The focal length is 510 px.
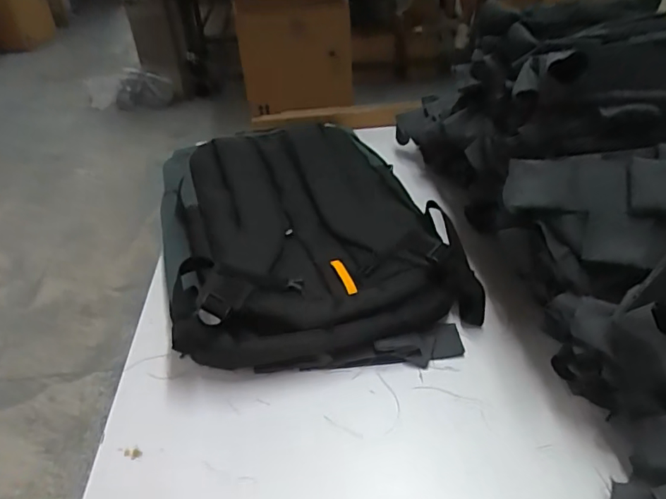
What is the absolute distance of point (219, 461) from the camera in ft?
1.650

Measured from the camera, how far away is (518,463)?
481mm

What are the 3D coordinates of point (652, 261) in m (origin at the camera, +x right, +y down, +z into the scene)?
(0.280, 0.010, 0.455)

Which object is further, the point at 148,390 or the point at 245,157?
the point at 245,157

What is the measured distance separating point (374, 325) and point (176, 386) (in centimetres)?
23.7

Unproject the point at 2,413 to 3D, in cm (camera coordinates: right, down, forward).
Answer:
(-109.1, 54.1, 168.4)

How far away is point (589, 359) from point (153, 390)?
1.482ft

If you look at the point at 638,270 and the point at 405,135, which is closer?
the point at 638,270

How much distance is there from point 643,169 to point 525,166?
0.098 m

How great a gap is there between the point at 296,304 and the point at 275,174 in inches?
15.39

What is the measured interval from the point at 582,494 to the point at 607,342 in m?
0.138

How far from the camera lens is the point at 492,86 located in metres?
0.631

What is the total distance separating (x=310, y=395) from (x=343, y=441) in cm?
7.0

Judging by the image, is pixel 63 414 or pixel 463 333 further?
pixel 63 414

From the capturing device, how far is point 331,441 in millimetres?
513

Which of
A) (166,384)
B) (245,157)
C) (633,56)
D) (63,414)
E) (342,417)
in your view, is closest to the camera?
(633,56)

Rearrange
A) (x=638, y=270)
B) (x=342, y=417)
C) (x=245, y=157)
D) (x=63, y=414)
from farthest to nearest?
(x=63, y=414), (x=245, y=157), (x=342, y=417), (x=638, y=270)

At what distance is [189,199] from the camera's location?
2.584 feet

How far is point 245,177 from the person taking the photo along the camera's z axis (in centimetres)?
88.6

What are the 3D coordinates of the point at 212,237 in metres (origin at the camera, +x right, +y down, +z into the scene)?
(-0.185, -0.018, 0.788)

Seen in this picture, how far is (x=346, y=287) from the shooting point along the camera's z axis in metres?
0.607

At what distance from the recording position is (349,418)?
1.733 feet

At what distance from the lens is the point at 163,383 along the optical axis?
23.20 inches
